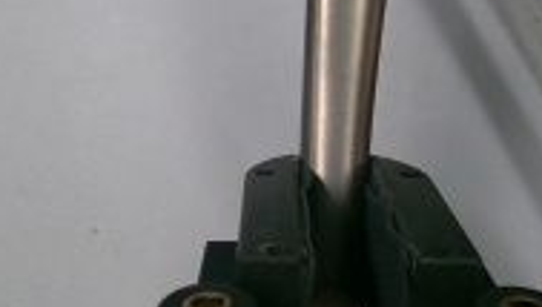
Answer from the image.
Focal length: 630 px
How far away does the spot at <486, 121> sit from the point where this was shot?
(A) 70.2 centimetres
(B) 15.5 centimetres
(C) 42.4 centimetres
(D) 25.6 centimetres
B
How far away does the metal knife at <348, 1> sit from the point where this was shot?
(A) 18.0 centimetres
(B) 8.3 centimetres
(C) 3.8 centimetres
B
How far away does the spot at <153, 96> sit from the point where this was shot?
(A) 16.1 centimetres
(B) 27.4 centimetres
A
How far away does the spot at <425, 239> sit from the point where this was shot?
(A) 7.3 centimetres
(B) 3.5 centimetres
A
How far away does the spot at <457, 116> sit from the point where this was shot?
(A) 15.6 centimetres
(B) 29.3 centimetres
A
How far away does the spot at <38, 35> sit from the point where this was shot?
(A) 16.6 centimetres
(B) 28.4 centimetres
A
